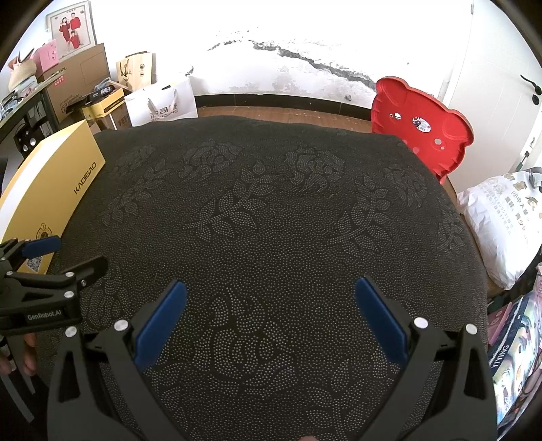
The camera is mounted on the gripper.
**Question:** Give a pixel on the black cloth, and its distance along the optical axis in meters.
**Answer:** (264,210), 0.245 m

